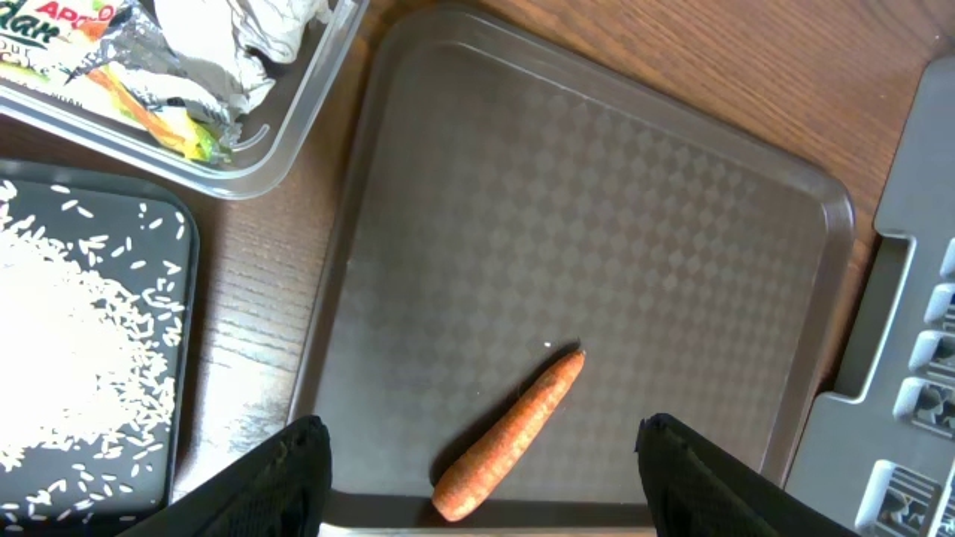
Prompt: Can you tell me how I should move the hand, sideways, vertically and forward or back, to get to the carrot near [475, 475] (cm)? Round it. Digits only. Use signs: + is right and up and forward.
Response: (0, -16, 13)

